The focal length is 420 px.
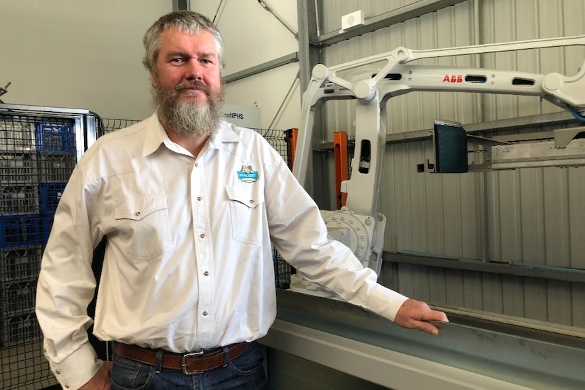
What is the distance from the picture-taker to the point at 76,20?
4484 millimetres

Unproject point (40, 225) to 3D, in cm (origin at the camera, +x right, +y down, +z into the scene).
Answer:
(-130, 16, 215)

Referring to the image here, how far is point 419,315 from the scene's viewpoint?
1.05m

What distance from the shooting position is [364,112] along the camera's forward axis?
2.39 metres

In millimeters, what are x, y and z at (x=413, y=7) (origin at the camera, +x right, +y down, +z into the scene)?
(912, -1415, 3146)

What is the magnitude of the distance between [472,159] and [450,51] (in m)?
1.16

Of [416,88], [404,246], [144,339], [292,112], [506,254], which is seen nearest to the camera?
[144,339]

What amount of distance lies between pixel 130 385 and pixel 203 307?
0.29m

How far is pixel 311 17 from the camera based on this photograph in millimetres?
3863

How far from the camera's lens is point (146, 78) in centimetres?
505

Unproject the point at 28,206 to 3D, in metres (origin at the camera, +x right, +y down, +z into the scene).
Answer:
(-1.32, 0.06, 2.09)

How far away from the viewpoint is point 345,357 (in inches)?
45.4

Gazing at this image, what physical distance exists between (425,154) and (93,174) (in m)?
2.71

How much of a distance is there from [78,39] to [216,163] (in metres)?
4.17

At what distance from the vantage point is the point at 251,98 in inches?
185

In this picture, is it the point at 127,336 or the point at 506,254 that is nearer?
the point at 127,336

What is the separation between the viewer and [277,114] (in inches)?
172

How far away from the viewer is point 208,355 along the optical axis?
3.70ft

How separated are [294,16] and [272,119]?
3.38 feet

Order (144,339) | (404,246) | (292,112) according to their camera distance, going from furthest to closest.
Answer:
(292,112) > (404,246) > (144,339)

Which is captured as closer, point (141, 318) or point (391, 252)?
point (141, 318)

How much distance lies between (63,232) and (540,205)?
2823 mm

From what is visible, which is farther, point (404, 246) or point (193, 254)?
point (404, 246)
